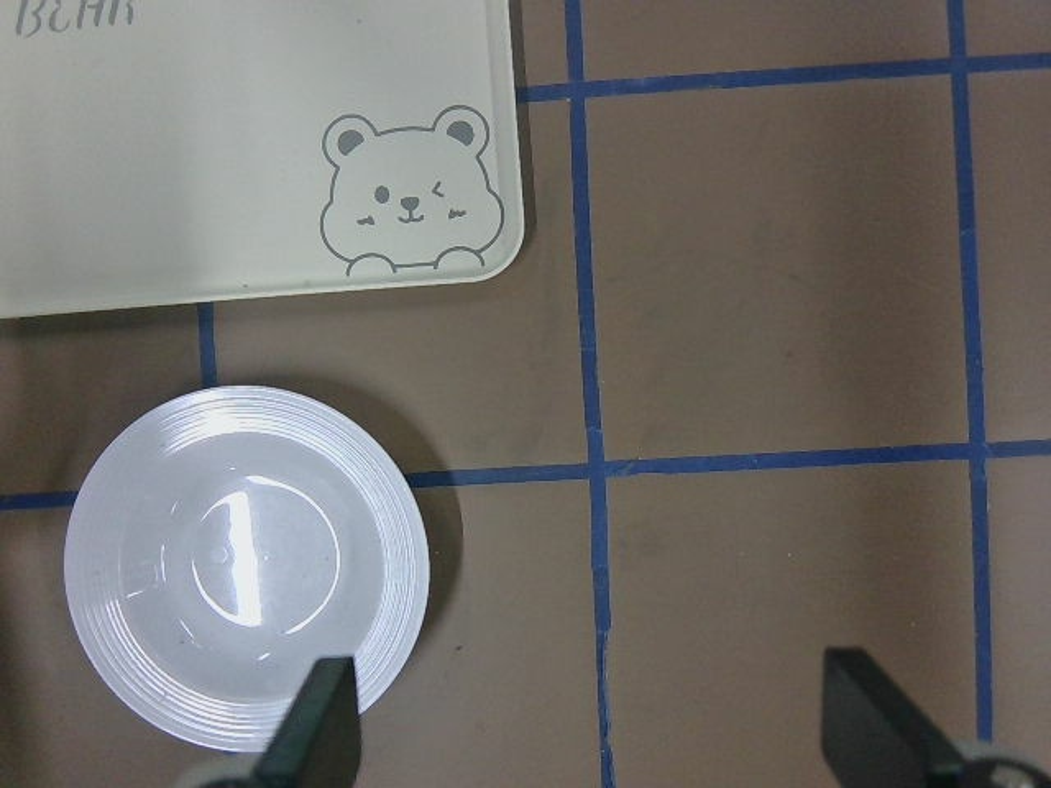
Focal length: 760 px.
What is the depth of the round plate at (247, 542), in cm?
46.7
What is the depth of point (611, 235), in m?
0.477
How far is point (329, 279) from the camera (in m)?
0.482
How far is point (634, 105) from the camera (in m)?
0.474
